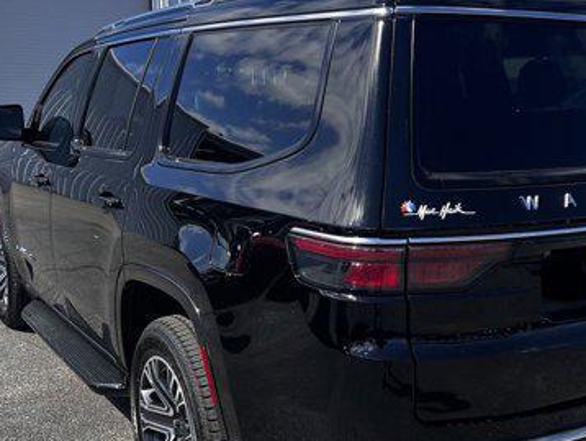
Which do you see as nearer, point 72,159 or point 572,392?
point 572,392

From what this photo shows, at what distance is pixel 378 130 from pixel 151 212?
46.3 inches

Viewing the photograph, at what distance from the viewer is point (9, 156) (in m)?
5.34

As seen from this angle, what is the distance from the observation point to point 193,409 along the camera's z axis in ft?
8.84

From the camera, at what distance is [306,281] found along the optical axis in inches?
87.4

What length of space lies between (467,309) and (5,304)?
442 centimetres

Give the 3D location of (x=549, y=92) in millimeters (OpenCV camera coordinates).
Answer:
(779, -389, 2443)

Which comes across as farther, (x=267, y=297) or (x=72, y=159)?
(x=72, y=159)

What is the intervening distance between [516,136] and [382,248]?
1.88 feet

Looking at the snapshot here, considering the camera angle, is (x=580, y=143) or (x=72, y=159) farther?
(x=72, y=159)

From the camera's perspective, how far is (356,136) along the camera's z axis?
2210mm

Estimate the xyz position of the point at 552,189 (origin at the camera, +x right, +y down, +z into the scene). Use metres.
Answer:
(0.74, -0.09, 2.27)

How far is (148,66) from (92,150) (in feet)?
1.91

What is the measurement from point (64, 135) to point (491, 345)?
9.59ft

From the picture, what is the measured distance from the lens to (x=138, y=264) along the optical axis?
123 inches

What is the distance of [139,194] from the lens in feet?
10.5

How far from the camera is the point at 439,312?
6.91 feet

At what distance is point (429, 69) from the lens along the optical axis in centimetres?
227

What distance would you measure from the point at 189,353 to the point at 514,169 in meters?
1.22

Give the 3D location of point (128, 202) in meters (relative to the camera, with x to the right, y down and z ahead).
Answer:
(-0.64, -0.07, 3.27)

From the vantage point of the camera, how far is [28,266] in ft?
16.4
